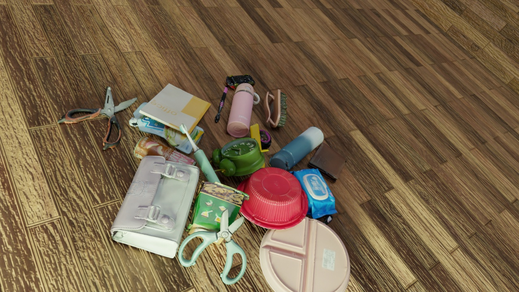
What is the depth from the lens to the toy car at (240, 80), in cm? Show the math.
Edges: (225, 83), (253, 78)
Real size parallel to the image plane ≈ 9.3 cm
Size in the image = √((253 − 225)² + (83 − 78)²) = 28 px
Focal length ≈ 370 px
Depth = focal length × real size / size in the image = 370 × 9.3 / 28 = 122.9 cm
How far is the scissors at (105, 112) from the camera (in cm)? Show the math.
Edges: (67, 112), (119, 142)
Real size parallel to the image plane ≈ 15.8 cm
Size in the image = √((119 − 67)² + (142 − 112)²) = 60 px
Depth = focal length × real size / size in the image = 370 × 15.8 / 60 = 97.4 cm
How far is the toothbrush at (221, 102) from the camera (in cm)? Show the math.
Edges: (227, 86), (216, 122)
Real size parallel to the image plane ≈ 12.0 cm
Size in the image = √((227 − 216)² + (122 − 86)²) = 38 px
Depth = focal length × real size / size in the image = 370 × 12.0 / 38 = 116.8 cm
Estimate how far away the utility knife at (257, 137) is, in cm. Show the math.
Edges: (251, 125), (264, 167)
Real size parallel to the image plane ≈ 12.5 cm
Size in the image = √((264 − 251)² + (167 − 125)²) = 44 px
Depth = focal length × real size / size in the image = 370 × 12.5 / 44 = 105.1 cm
